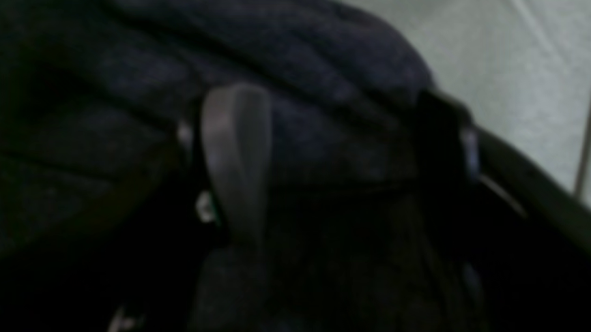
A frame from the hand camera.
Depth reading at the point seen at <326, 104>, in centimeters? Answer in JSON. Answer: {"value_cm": 11}
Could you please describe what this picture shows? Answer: The picture is a dim, close-up view of dark, wrinkled fabric lying on a pale surface, with blurred gripper fingers in the foreground.
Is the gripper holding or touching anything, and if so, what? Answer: The gripper's fingers are over the dark fabric, but it is not clear whether they are touching it.
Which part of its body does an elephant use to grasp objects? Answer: Its trunk.
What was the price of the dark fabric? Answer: The photo cannot tell.
